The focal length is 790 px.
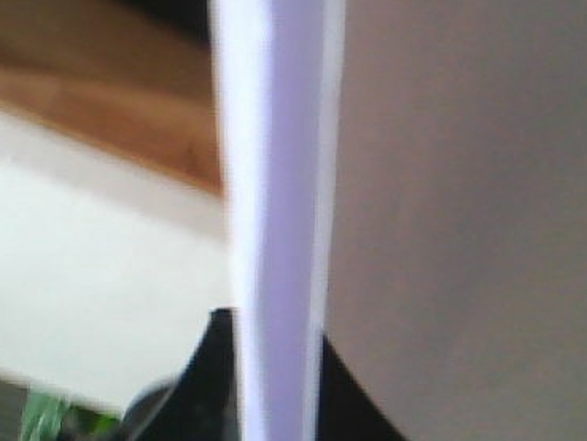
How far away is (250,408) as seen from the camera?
10.6 cm

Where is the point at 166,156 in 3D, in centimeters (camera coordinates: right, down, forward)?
(-10.8, -5.4, 66.2)

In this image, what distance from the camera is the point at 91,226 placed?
0.735m

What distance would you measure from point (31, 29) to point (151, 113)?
0.118 m

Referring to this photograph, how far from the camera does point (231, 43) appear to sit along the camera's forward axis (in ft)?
0.275

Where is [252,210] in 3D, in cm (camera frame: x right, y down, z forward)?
(-0.4, -0.1, 8.1)

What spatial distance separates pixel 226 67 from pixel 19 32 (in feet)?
1.920

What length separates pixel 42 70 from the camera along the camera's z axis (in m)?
0.627

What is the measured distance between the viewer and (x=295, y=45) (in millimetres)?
80

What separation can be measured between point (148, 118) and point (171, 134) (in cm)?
2.3

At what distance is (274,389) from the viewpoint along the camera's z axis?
0.111 m

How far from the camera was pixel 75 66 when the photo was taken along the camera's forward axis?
0.642 meters

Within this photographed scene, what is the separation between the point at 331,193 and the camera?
468 millimetres

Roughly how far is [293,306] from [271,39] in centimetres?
20.9

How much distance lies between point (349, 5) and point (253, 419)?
32.5 cm

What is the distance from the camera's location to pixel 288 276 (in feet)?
0.259

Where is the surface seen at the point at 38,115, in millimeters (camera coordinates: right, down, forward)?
(-204, -84, 621)
